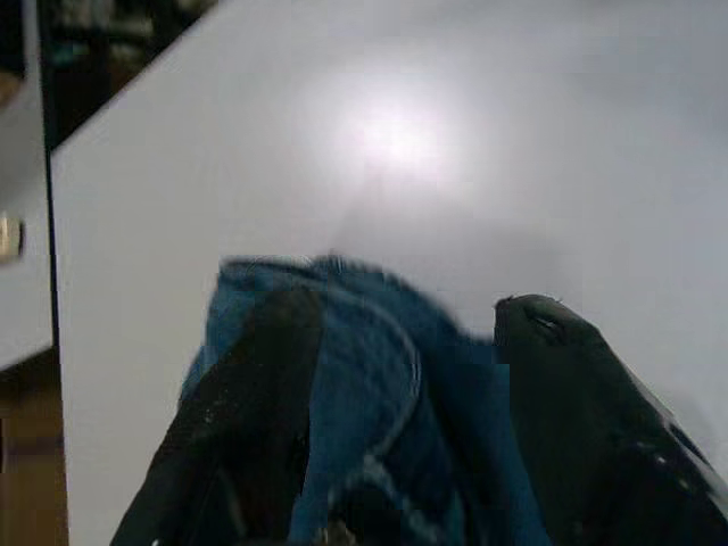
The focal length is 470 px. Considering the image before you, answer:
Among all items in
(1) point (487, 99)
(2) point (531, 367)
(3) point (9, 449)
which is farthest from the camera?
(3) point (9, 449)

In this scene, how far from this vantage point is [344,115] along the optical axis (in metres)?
0.292

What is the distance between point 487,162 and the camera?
239mm

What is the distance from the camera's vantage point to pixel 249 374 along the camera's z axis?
67 millimetres

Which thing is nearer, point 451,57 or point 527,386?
point 527,386

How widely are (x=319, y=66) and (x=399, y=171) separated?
10.1cm

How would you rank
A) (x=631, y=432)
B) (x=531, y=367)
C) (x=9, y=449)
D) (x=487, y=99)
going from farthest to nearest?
(x=9, y=449) → (x=487, y=99) → (x=531, y=367) → (x=631, y=432)

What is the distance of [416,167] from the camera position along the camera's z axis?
0.262 metres

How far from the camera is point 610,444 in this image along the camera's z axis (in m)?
0.060

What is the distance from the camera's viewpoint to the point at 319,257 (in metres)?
0.298

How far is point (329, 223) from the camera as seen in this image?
11.62 inches

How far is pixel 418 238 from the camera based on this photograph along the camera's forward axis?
25.9 cm

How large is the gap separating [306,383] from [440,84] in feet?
0.727

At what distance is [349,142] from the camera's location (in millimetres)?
289

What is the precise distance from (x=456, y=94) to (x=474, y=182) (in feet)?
0.166

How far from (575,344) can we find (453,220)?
179mm

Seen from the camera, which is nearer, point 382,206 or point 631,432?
point 631,432

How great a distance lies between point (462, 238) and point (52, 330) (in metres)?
0.478

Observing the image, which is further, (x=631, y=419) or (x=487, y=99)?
(x=487, y=99)

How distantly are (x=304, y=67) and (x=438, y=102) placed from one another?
11.0cm

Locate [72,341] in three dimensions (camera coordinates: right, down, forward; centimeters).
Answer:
(-30.6, 7.2, 47.7)

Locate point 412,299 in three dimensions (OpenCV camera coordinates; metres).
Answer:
(0.024, 0.014, 0.237)

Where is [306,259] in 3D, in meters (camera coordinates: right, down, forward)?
(-0.039, -0.009, 0.303)
